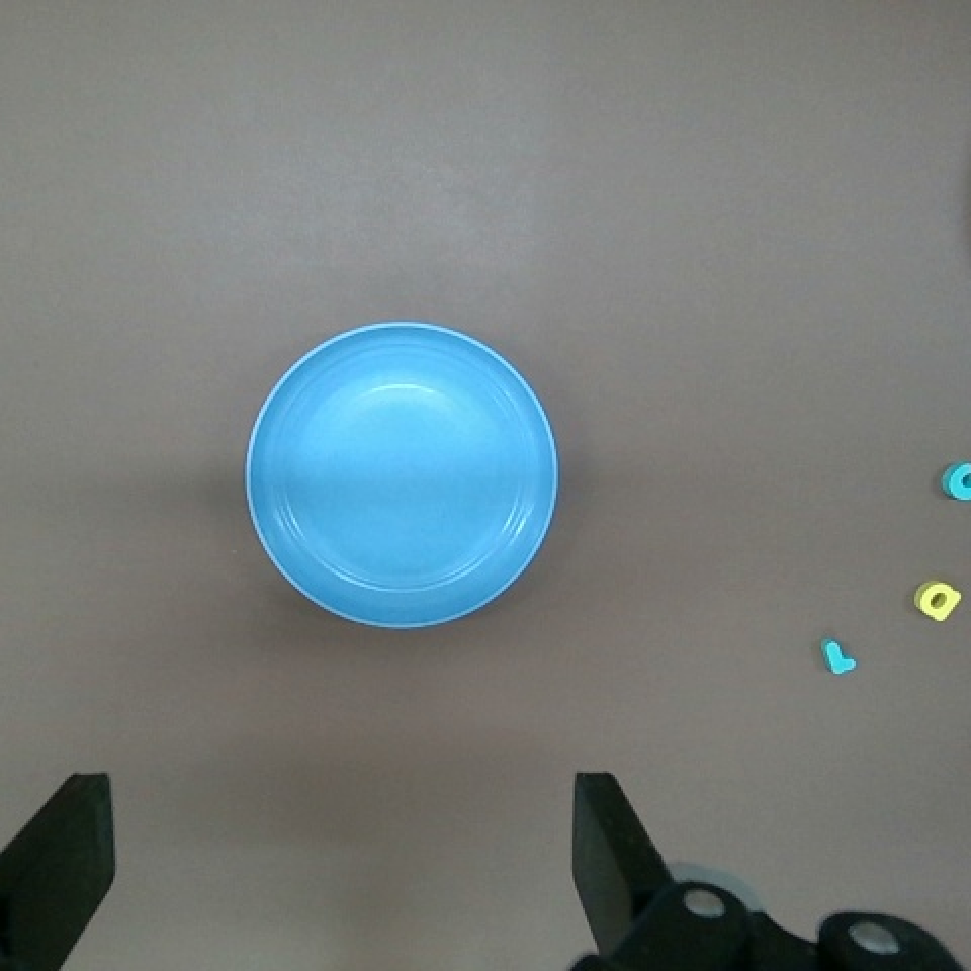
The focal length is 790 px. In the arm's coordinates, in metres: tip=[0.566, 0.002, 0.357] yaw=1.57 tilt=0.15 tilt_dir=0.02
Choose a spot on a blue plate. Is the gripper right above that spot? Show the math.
Blue plate: at (403, 476)
Going straight down, the gripper lands at: (376, 460)
Offset right in the image: about 0.018 m
Offset up in the image: about -0.011 m
Image right, in the arm's axes = (cos(yaw), sin(yaw)) = (cos(1.57), sin(1.57)) = (0.001, 1.000)
Image up, in the arm's axes = (-sin(yaw), cos(yaw)) = (-1.000, 0.001)
Move = offset right * image right + offset up * image up = 0.018 * (0.001, 1.000) + (-0.011) * (-1.000, 0.001) = (0.011, 0.018) m
Target = tip + move = (0.566, 0.002) + (0.011, 0.018) = (0.577, 0.020) m
Distance to move = sqrt(0.011^2 + 0.018^2) = 0.021 m
Lined up (within 0.02 m)? 0.021 >= 0.02, so no
